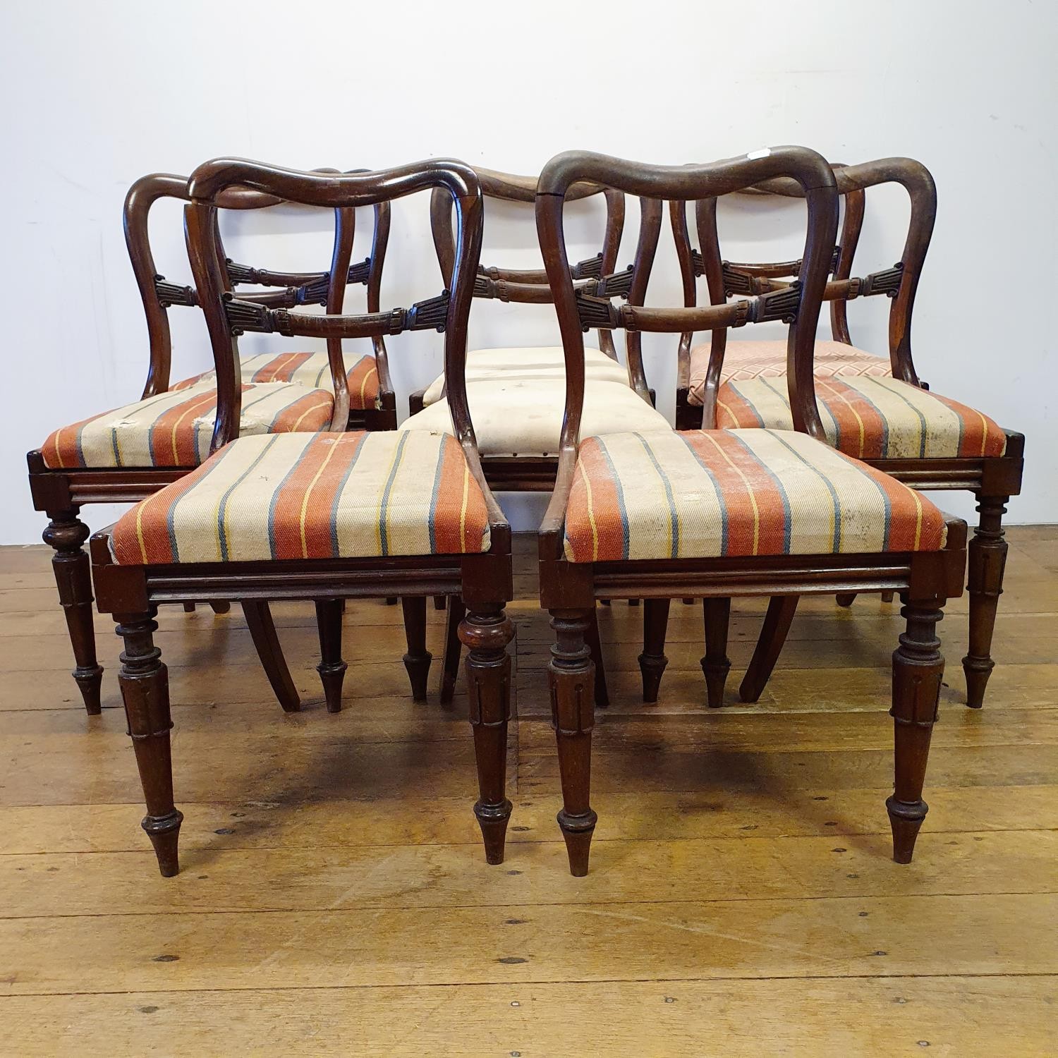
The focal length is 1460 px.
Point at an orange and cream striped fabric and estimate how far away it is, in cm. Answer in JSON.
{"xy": [736, 499], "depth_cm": 164.7}
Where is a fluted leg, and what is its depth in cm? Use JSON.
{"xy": [149, 732], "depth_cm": 171.7}
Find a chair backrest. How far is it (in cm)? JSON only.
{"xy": [340, 327], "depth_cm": 199.1}
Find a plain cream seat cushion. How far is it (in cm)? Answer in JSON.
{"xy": [539, 414], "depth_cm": 217.3}
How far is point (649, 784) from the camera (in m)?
1.96
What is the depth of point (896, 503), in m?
1.65
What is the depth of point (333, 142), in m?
2.96
